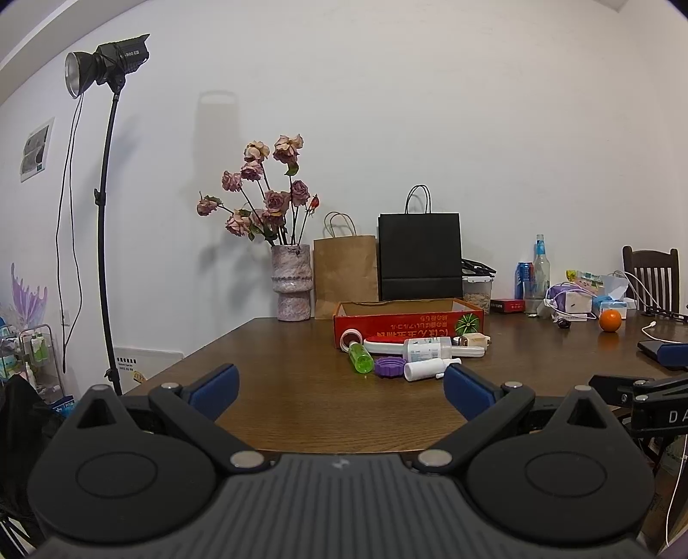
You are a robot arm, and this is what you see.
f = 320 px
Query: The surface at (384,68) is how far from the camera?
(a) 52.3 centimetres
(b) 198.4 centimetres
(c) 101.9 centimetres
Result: (c)
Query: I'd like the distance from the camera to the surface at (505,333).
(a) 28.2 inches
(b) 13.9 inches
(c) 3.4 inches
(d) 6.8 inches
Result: (a)
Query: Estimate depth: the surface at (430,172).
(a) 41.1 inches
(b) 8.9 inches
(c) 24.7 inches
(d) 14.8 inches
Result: (a)
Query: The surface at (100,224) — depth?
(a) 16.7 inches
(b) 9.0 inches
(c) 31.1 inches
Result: (c)
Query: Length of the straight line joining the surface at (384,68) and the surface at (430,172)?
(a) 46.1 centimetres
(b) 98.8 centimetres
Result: (a)
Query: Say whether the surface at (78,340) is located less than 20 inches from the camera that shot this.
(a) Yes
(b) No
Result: (b)
